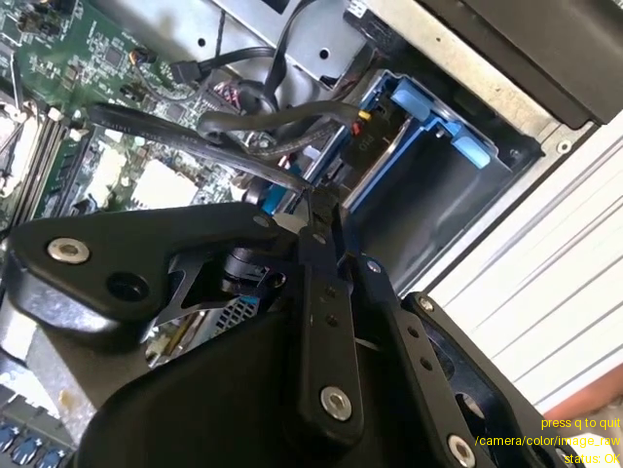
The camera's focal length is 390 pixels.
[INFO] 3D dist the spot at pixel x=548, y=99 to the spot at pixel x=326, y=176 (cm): 9.0
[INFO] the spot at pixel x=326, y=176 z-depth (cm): 17.6
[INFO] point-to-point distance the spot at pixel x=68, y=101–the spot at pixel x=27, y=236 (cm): 30.2
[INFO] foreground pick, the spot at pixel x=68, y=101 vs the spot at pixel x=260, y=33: spot at pixel x=260, y=33
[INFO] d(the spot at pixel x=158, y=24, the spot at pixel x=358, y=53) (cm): 17.9
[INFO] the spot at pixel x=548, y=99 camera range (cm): 13.4
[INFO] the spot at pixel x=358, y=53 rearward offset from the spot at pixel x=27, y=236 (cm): 13.3
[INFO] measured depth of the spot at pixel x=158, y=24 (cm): 29.0
